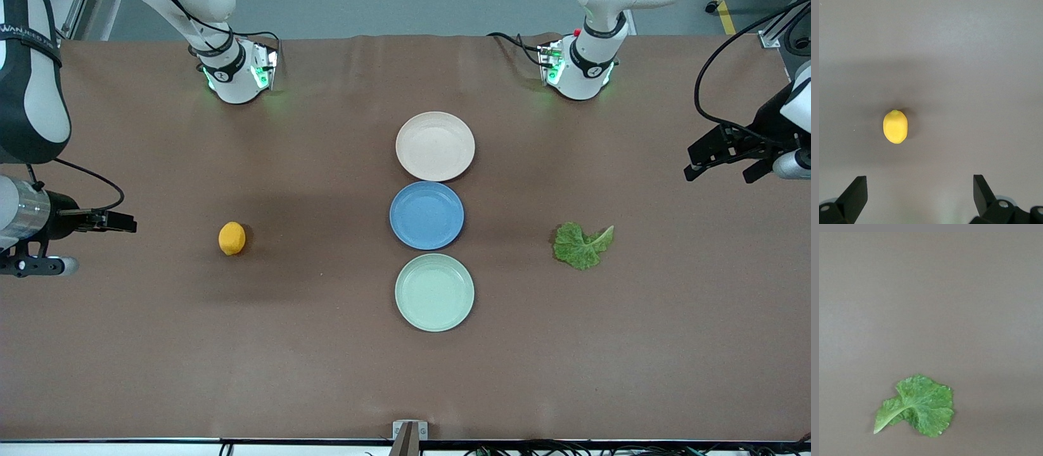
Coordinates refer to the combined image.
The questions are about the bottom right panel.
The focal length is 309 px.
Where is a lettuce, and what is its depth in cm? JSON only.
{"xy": [916, 406], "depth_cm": 62.5}
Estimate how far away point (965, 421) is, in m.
0.646
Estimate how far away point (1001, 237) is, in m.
0.624
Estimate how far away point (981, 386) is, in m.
0.642
